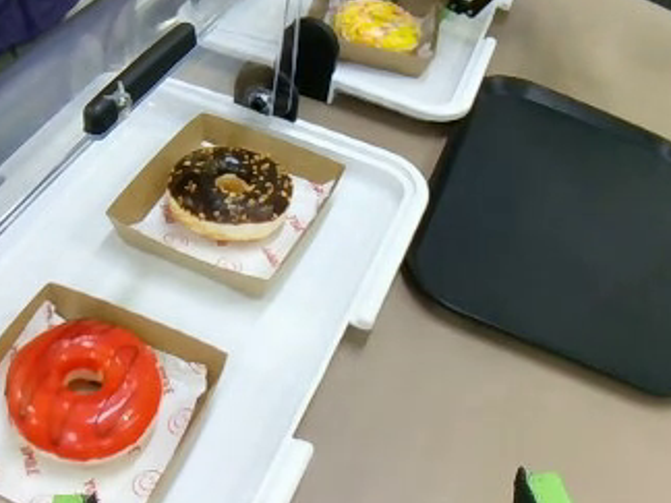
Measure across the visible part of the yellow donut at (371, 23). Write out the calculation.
Physical size ≈ 9.0 cm
Opposite edges: (338, 13), (422, 34)
Apparent size = √((422 − 338)² + (34 − 13)²) = 87 px
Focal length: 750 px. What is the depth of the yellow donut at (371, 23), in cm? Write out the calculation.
Depth = focal length × physical size / apparent size = 750 × 9.0 / 87 = 77.6 cm
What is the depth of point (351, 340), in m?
0.506
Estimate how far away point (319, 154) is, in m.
0.592
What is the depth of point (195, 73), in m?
0.690
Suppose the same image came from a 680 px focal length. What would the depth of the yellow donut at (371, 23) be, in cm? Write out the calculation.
Depth = focal length × physical size / apparent size = 680 × 9.0 / 87 = 70.3 cm
